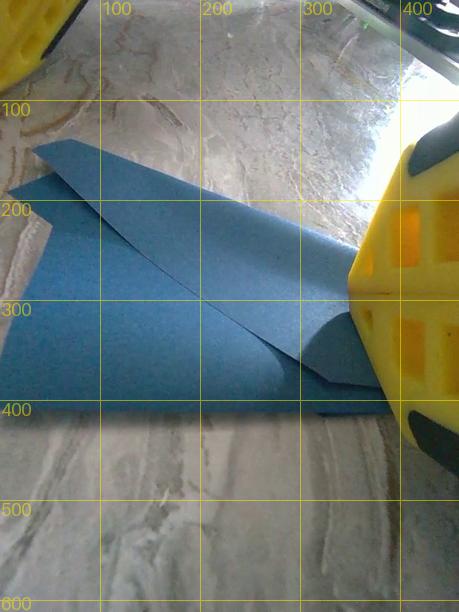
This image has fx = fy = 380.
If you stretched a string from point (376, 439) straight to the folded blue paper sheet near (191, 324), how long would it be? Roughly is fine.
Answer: About 42 mm, straight-line.
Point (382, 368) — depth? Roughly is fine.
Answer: 74 mm.
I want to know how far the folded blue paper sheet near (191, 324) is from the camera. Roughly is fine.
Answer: Looks like 77 mm.
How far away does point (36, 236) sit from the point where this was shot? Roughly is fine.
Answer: It's 86 mm away.
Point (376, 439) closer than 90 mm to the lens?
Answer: yes
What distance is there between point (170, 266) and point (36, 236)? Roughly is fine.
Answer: Roughly 32 mm.
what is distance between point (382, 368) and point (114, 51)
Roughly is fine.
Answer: Around 172 mm, point to point.
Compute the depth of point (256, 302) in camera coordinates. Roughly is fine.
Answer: It's roughly 85 mm from the lens.
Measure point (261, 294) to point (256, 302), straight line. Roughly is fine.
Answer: Around 3 mm.
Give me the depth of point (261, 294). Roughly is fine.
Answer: Point (261, 294) sits about 86 mm away.
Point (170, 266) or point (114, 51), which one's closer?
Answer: Closer: point (170, 266)
